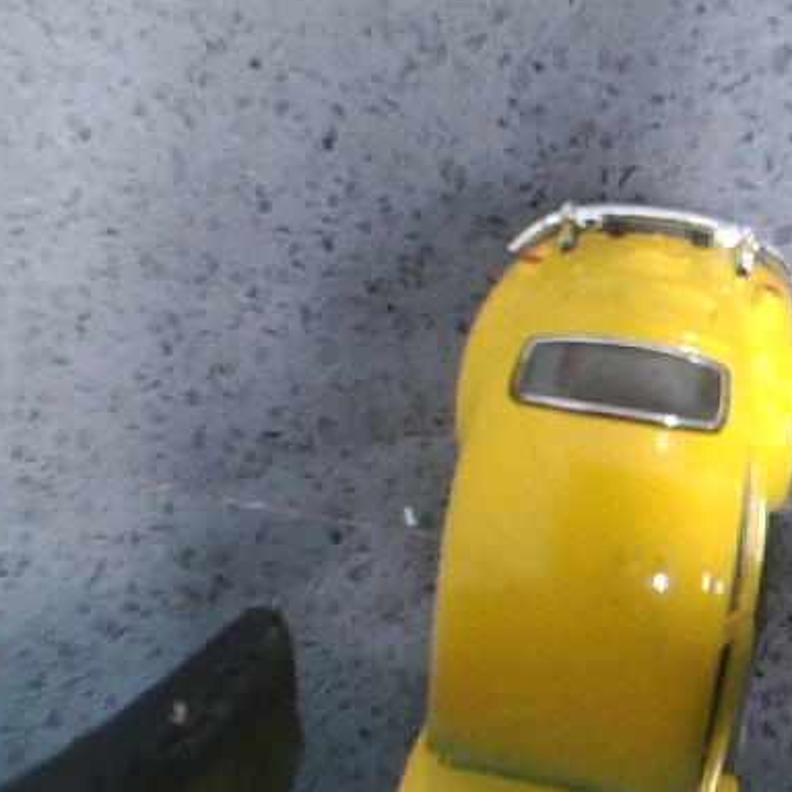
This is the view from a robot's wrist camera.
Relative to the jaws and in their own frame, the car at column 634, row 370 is 11 millimetres to the right, 39 millimetres up and 11 millimetres forward.
